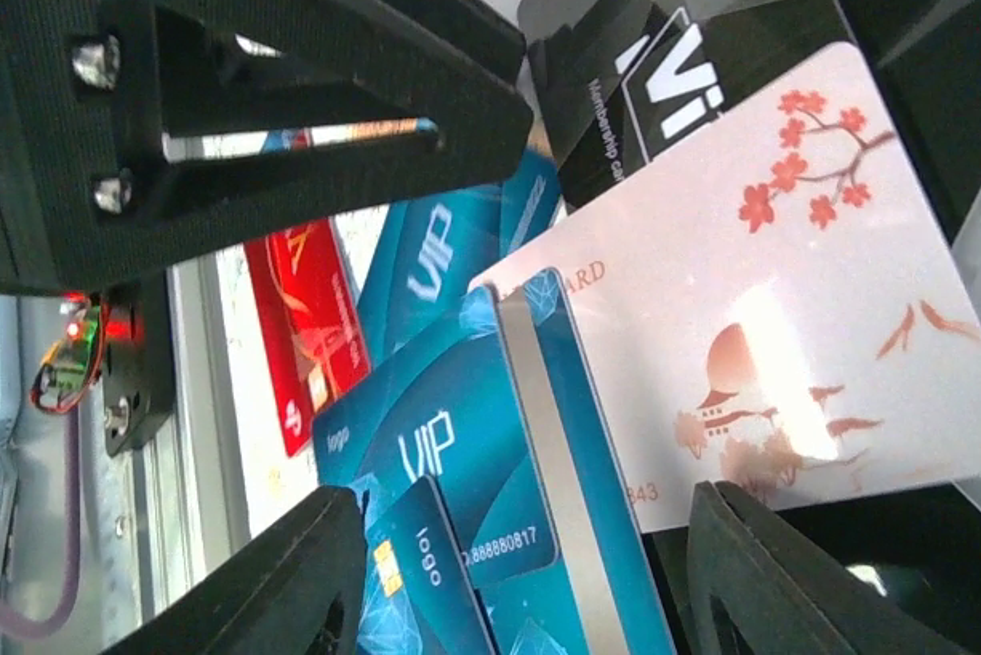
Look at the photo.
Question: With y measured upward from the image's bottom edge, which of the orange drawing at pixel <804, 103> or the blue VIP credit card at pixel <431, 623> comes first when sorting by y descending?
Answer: the orange drawing

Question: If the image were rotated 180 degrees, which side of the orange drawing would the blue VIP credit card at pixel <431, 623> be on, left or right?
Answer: right

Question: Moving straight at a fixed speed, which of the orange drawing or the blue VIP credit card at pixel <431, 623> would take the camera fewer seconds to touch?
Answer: the orange drawing

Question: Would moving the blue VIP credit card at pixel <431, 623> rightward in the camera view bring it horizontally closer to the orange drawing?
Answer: yes

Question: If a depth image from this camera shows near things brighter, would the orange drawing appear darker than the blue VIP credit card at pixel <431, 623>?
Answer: no

